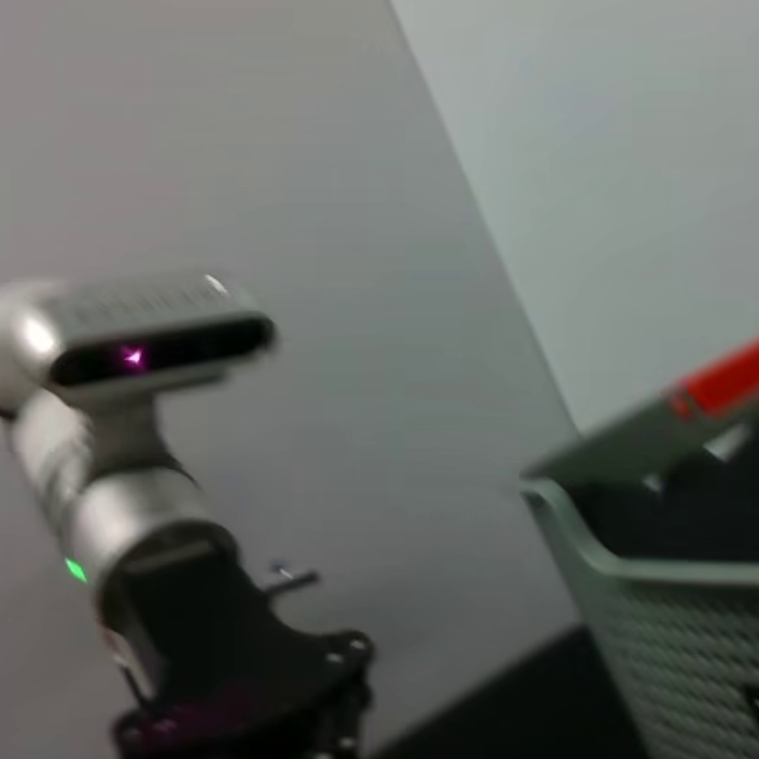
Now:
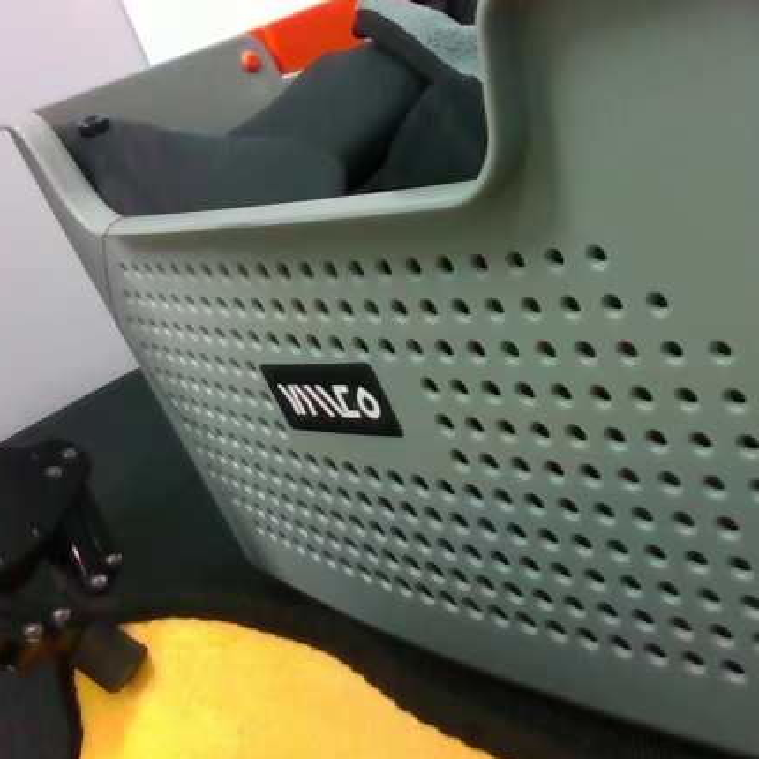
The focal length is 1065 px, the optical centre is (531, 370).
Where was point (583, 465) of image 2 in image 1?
out of view
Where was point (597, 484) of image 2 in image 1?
out of view
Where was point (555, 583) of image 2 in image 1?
out of view
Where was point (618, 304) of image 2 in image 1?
out of view
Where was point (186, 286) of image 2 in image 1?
[674, 615]
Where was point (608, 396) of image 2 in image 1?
out of view
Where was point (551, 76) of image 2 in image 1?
out of view
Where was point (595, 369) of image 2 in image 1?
out of view
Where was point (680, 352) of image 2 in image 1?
out of view
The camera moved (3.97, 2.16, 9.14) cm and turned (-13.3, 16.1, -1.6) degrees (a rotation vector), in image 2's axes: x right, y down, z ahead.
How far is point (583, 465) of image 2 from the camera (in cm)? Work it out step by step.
In image 1: out of view, so can't triangulate
Depth ≈ 23.7 cm
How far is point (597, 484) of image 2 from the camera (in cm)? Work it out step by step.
In image 1: out of view, so can't triangulate
Depth ≈ 23.7 cm
